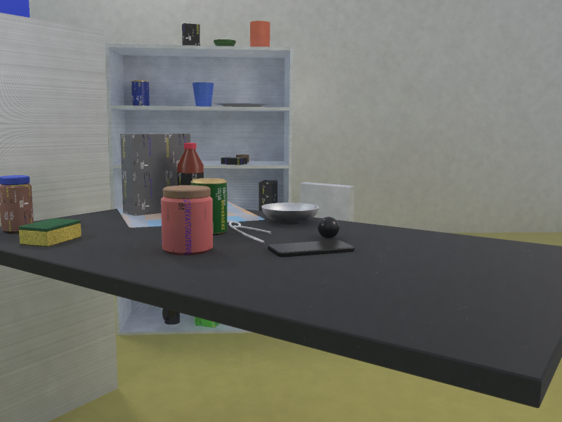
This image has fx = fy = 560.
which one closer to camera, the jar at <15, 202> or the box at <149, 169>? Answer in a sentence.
The jar is closer.
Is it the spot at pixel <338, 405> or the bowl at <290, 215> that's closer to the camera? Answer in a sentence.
It looks like the bowl at <290, 215> is nearer.
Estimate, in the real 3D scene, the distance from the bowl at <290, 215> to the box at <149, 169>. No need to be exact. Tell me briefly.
About 0.4 m, straight-line.
